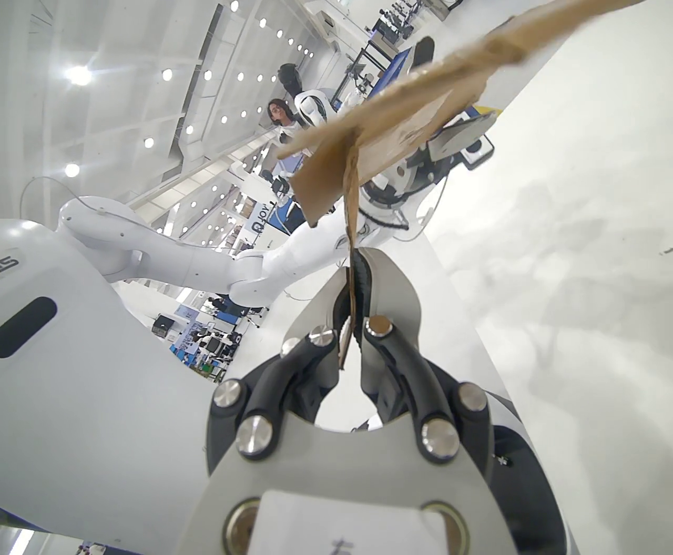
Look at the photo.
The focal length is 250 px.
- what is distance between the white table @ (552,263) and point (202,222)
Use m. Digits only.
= 7.22
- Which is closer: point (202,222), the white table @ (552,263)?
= white table @ (552,263)
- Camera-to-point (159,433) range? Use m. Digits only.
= 0.26
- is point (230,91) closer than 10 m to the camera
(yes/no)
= Yes
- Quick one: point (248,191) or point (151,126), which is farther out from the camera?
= point (248,191)
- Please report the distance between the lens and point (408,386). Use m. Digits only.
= 0.07
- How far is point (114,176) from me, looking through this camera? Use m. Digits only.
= 4.46
